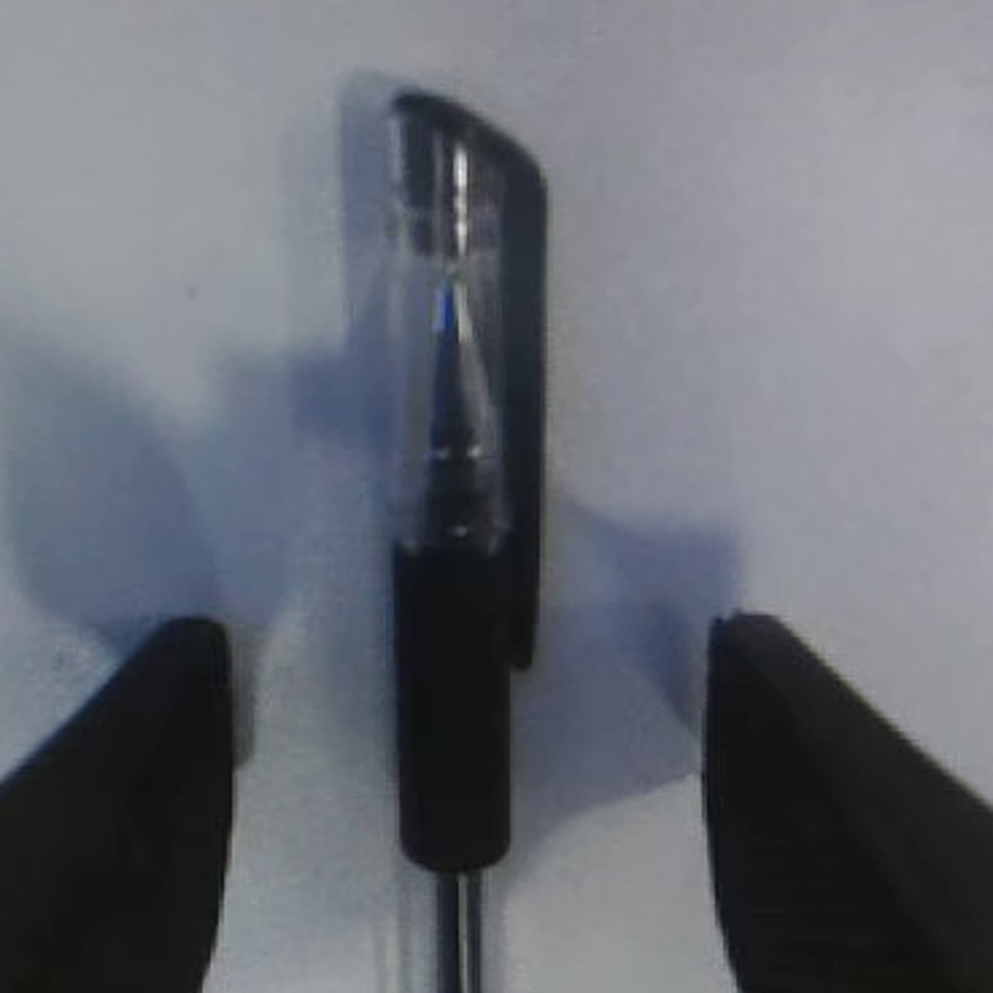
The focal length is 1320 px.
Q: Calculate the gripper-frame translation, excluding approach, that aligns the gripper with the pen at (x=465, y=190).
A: 0 centimetres to the left, 5 centimetres up
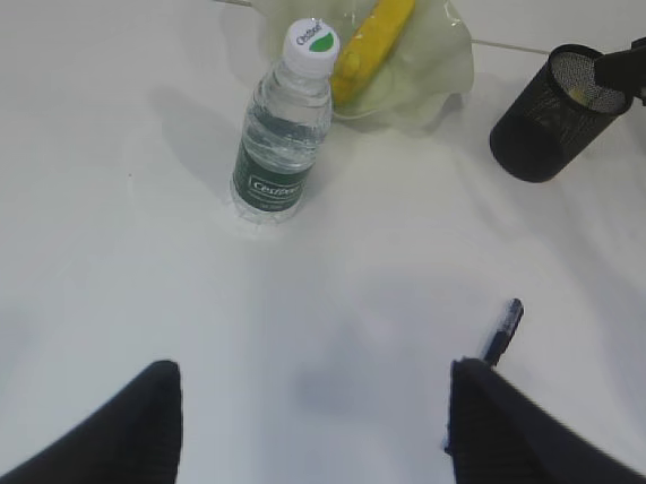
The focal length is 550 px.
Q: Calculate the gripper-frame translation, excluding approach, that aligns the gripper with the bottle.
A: 2 centimetres to the left, 2 centimetres up
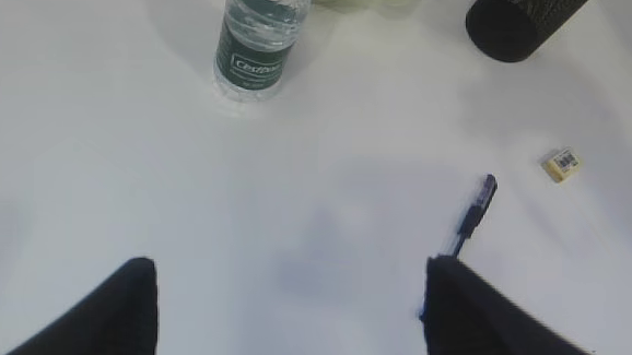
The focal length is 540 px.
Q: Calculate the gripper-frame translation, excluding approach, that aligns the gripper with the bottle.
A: 1 centimetre to the left, 4 centimetres up
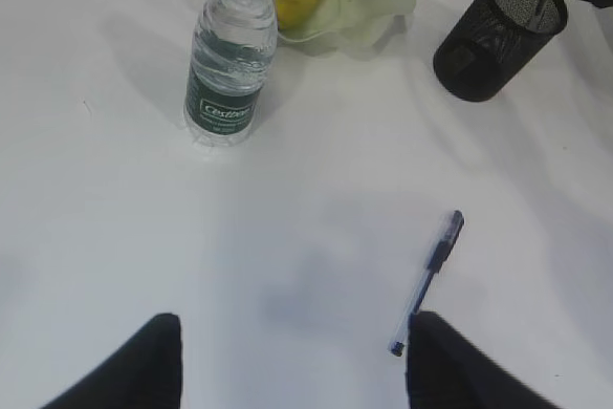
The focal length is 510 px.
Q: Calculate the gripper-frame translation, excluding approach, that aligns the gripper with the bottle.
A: 4 centimetres to the left, 6 centimetres up
